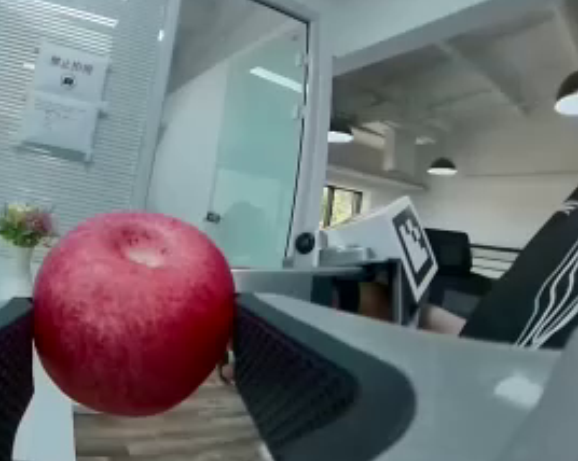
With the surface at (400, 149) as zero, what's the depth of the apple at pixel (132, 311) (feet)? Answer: approximately -16.6 ft
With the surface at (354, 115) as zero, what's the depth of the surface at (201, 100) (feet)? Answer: approximately -8.8 ft
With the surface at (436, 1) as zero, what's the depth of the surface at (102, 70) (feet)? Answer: approximately -1.4 ft
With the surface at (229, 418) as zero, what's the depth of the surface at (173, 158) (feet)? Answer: approximately -1.0 ft
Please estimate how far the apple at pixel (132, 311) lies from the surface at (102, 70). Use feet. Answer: approximately 5.1 ft
